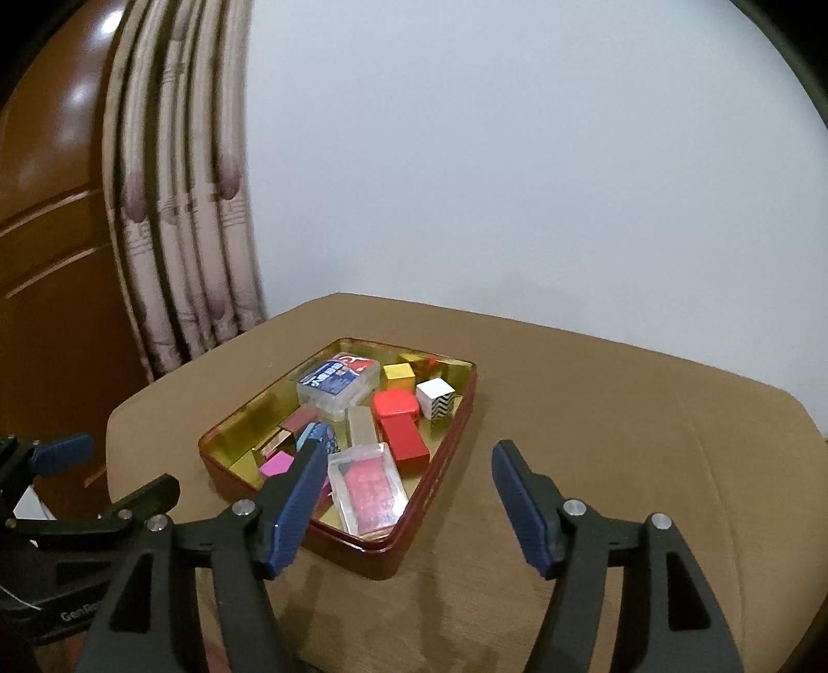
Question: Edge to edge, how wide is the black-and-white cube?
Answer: roughly 0.039 m

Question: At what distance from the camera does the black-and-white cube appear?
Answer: I'd say 0.324 m.

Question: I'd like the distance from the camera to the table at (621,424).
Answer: 0.314 m.

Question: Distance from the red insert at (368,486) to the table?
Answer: Estimated: 0.301 m.

